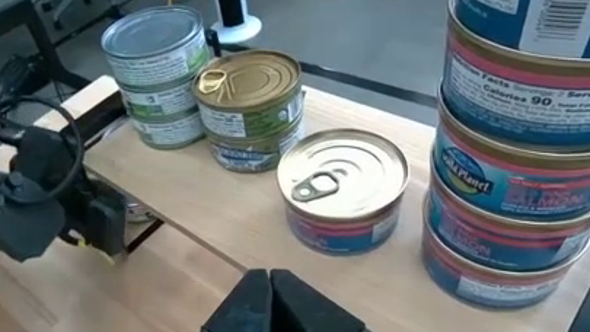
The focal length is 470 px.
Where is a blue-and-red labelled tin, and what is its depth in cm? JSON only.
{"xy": [535, 99], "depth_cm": 16.7}
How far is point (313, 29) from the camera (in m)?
2.607
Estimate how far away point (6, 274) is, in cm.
56.5
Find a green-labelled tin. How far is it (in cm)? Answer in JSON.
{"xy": [246, 85], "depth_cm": 36.6}
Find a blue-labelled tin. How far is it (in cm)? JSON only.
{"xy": [516, 179], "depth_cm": 20.1}
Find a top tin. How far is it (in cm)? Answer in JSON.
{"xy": [344, 165], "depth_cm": 32.2}
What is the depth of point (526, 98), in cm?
16.9
